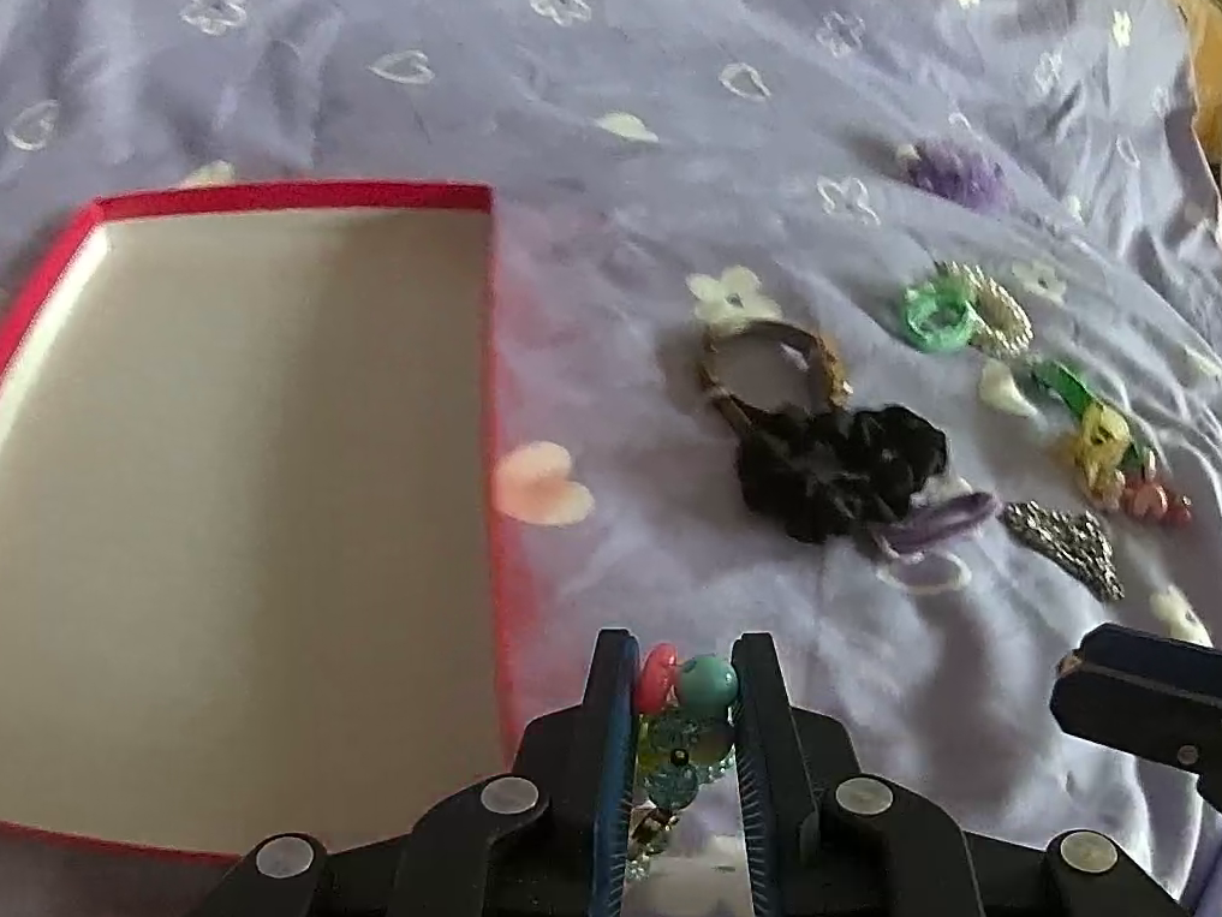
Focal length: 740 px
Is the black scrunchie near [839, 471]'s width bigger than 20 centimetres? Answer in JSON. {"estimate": false}
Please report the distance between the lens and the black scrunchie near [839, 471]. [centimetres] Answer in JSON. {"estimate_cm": 26.5}
